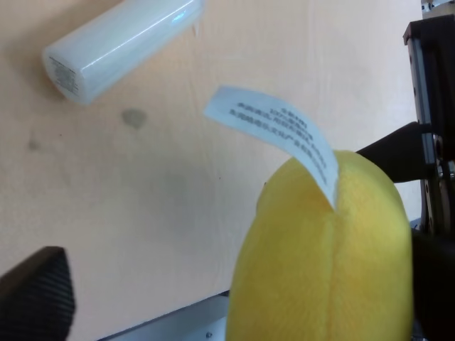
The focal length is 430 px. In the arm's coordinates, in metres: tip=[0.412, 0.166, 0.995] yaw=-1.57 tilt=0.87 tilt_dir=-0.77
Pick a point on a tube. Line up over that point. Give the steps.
Tube: at (117, 46)
Spot straight below the gripper: (9, 263)
Error right in the picture ≈ 0.052 m
Error up in the picture ≈ 0.157 m
Picture right, in the arm's axes = (cos(yaw), sin(yaw)) = (cos(-1.57), sin(-1.57)) = (0.001, -1.000)
Picture up, in the arm's axes = (-sin(yaw), cos(yaw)) = (1.000, 0.001)
Move = error right · picture right + error up · picture up = 0.052 · (0.001, -1.000) + 0.157 · (1.000, 0.001) = (0.157, -0.052) m
Goal = tip + move = (0.412, 0.166) + (0.157, -0.052) = (0.569, 0.114) m
Distance to move = √(0.157² + (-0.052)²) = 0.165 m
Lined up to begin with (within 0.02 m)? 0.165 ≥ 0.02, so no
